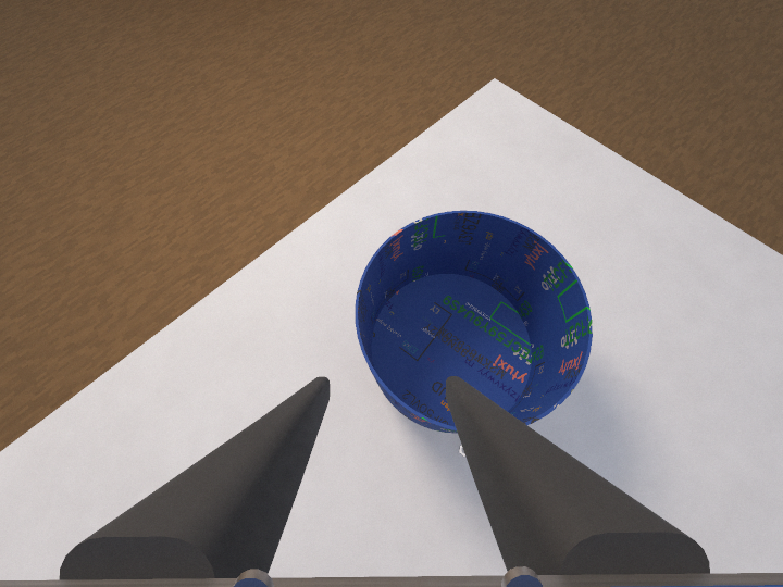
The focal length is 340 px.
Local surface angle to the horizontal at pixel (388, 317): 0°
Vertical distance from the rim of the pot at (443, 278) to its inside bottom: 11.9 centimeters
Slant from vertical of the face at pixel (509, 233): 0°
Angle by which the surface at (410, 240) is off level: 90°
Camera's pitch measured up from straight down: 22°
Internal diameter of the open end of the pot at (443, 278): 17.2 centimeters
